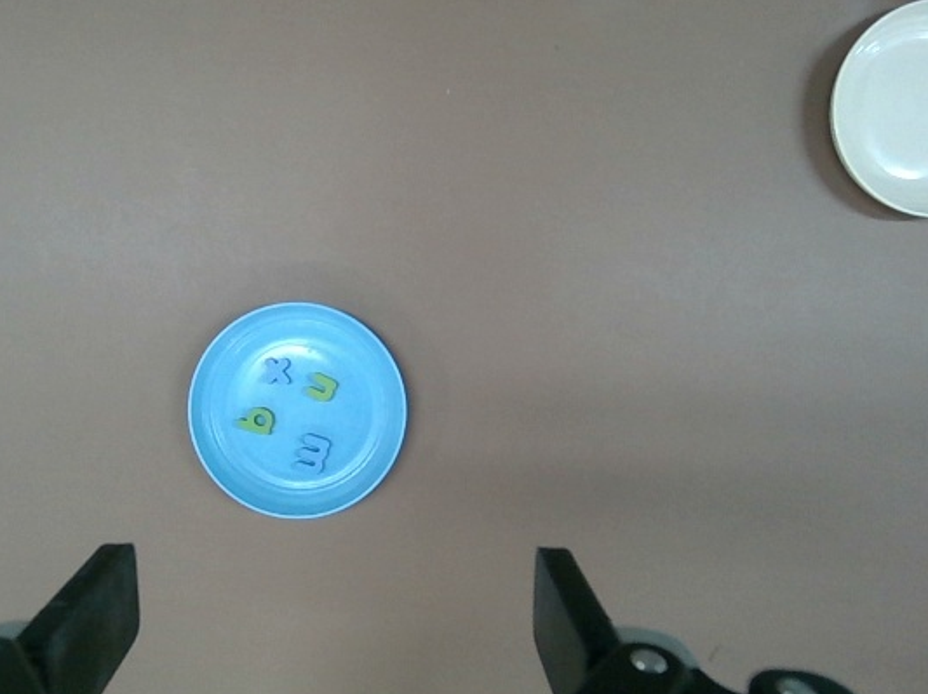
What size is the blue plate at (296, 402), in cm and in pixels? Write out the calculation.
True size ≈ 19.9 cm
Edges: (221, 487), (373, 334)
Size in the image = √((373 - 221)² + (487 - 334)²) = 216 px
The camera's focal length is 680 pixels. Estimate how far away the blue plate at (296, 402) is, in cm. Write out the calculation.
Depth = focal length · true size / size in the image = 680 · 19.9 / 216 = 62.6 cm
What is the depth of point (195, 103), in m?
0.631
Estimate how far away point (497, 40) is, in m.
0.634
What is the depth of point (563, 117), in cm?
63.7
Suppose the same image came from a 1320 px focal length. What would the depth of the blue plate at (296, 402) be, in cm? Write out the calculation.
Depth = focal length · true size / size in the image = 1320 · 19.9 / 216 = 121.6 cm
